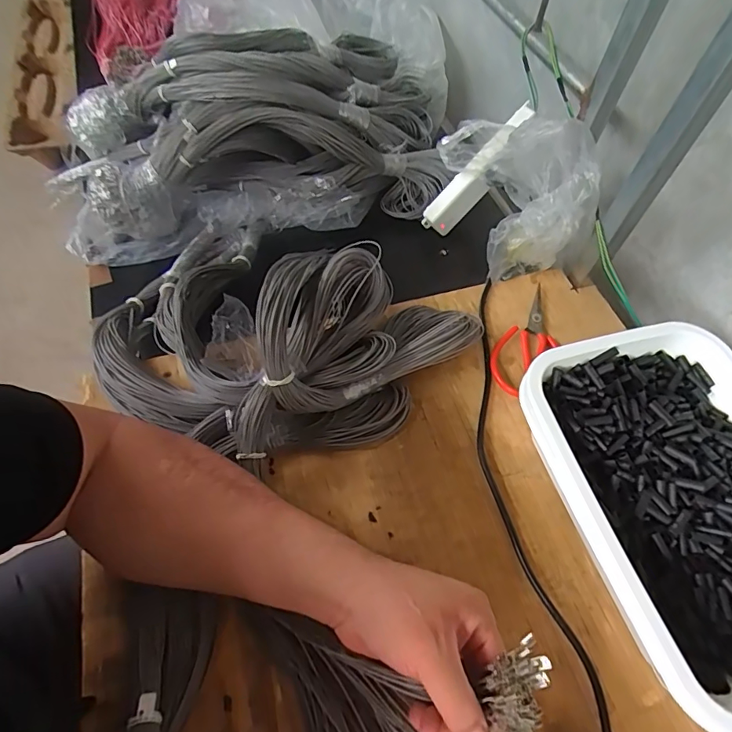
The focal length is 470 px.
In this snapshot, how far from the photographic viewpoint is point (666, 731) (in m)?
0.354

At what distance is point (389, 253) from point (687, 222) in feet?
1.245

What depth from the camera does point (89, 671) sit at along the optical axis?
1.205 feet

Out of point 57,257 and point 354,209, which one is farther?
point 57,257

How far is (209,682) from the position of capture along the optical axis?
36.3 centimetres

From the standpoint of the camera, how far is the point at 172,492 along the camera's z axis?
35.3cm

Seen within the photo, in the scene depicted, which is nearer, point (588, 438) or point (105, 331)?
point (588, 438)

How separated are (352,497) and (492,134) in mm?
498

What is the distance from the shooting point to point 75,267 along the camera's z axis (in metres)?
1.382

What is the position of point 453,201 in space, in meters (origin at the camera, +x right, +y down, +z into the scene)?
(0.121, -0.229, 0.643)

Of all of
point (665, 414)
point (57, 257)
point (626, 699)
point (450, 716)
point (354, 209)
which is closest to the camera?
point (450, 716)

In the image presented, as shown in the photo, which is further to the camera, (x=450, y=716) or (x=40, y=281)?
(x=40, y=281)

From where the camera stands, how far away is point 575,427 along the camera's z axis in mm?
400

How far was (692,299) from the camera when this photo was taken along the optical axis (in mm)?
525

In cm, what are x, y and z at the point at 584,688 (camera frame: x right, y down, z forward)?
(17.1, 25.2, 36.8)

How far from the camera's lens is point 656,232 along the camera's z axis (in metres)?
0.558

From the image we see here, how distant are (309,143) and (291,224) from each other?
0.372 feet

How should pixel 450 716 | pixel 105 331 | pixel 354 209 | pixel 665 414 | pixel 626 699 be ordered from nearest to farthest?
1. pixel 450 716
2. pixel 626 699
3. pixel 665 414
4. pixel 105 331
5. pixel 354 209

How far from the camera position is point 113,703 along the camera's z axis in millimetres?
356

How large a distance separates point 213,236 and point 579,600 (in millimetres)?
595

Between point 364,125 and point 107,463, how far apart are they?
0.552 m

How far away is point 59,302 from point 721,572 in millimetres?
1596

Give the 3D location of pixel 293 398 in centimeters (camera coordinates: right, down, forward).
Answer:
(-6.5, 2.9, 42.3)
